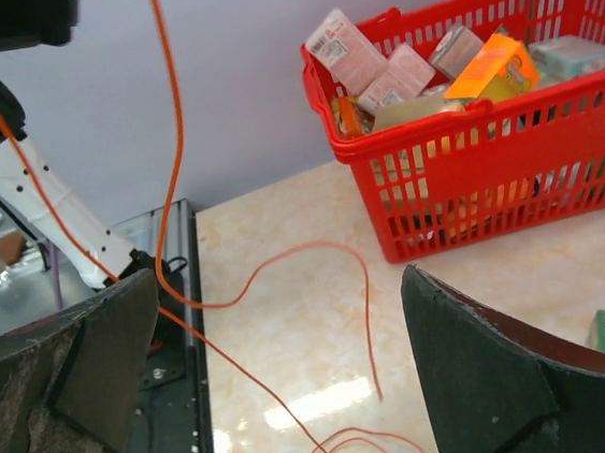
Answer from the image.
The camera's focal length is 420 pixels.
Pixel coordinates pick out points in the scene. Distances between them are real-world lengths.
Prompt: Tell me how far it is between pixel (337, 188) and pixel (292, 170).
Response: Roughly 5.9 in.

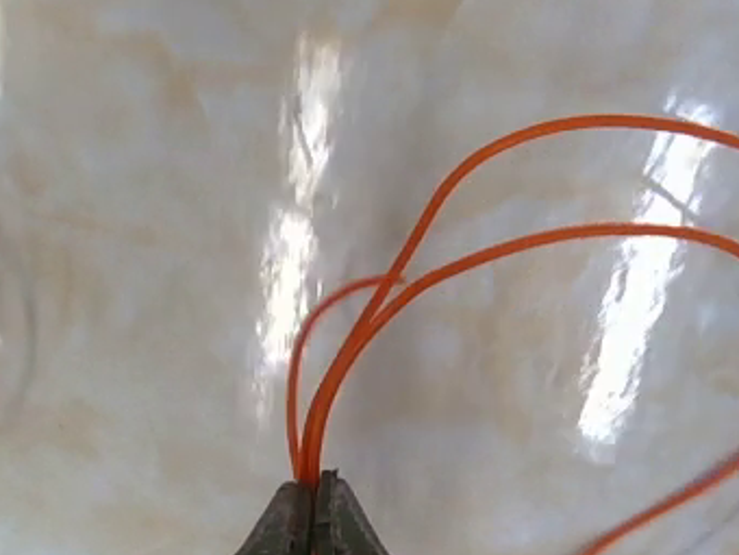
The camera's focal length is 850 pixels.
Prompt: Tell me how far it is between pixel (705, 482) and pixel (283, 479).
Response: Roughly 3.7 in.

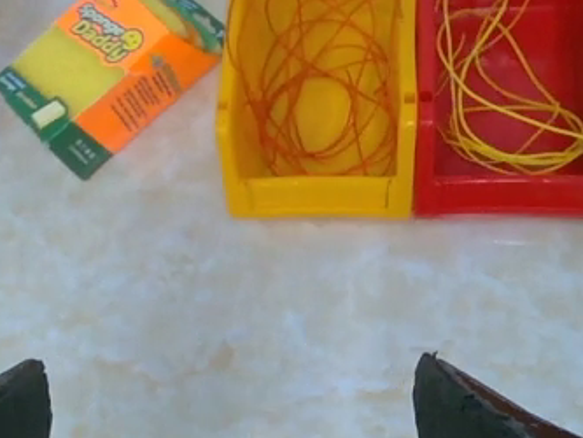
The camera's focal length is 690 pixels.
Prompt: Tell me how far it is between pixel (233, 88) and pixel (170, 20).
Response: Roughly 3.2 in.

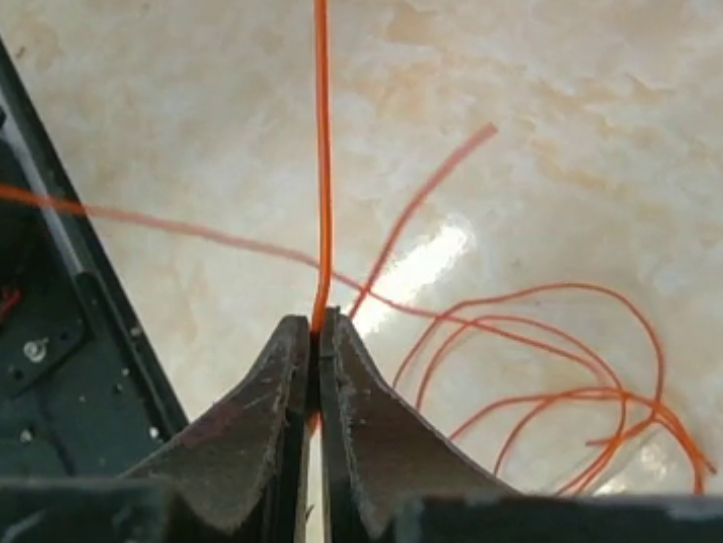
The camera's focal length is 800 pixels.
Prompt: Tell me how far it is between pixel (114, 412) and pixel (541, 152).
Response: Roughly 11.3 in.

